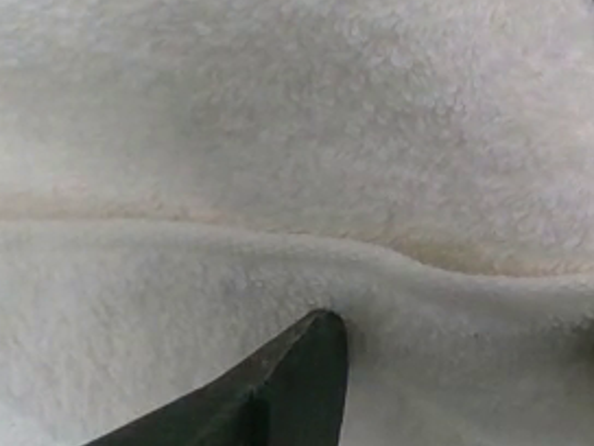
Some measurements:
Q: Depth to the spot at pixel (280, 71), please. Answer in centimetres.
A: 13.9
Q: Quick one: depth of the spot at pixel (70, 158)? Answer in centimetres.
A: 15.2
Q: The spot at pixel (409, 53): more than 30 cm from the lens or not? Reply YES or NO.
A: NO.
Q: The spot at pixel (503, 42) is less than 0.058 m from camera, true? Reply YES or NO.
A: NO.
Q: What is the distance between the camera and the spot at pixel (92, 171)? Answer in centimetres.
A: 15.3
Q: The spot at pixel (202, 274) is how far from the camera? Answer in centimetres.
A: 15.6
